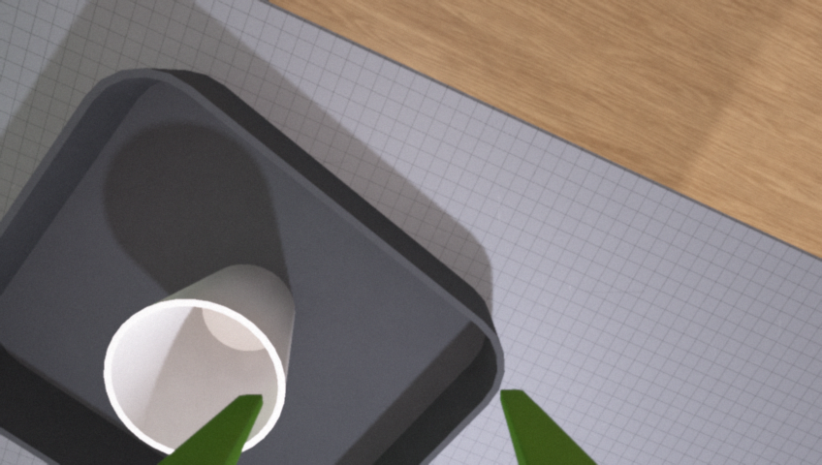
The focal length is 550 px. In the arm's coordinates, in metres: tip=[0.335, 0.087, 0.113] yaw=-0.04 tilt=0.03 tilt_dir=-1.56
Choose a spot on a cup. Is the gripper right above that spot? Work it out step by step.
Cup: pixel (203, 356)
Spot straight below the gripper: (393, 257)
Gap right in the image ~ -0.113 m
Gap up in the image ~ -0.066 m
Image right, in the arm's axes = (cos(yaw), sin(yaw)) = (cos(-0.04), sin(-0.04)) = (0.999, -0.040)
Image up, in the arm's axes = (-sin(yaw), cos(yaw)) = (0.040, 0.999)
Move = gap right * image right + gap up * image up = -0.113 * (0.999, -0.040) + (-0.066) * (0.040, 0.999) = (-0.116, -0.061) m
Target = tip + move = (0.335, 0.087) + (-0.116, -0.061) = (0.219, 0.026) m
Length of the move = sqrt((-0.116)**2 + (-0.061)**2) = 0.131 m
Lined up (within 0.02 m)? 0.131 >= 0.02, so no
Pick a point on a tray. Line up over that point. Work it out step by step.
Tray: pixel (194, 216)
Spot straight below the gripper: (393, 257)
Gap right in the image ~ -0.118 m
Gap up in the image ~ 0.013 m
Image right, in the arm's axes = (cos(yaw), sin(yaw)) = (cos(-0.04), sin(-0.04)) = (0.999, -0.040)
Image up, in the arm's axes = (-sin(yaw), cos(yaw)) = (0.040, 0.999)
Move = gap right * image right + gap up * image up = -0.118 * (0.999, -0.040) + 0.013 * (0.040, 0.999) = (-0.117, 0.018) m
Target = tip + move = (0.335, 0.087) + (-0.117, 0.018) = (0.218, 0.105) m
Length of the move = sqrt((-0.117)**2 + 0.018**2) = 0.118 m
Already lined up (within 0.02 m)? 0.118 >= 0.02, so no
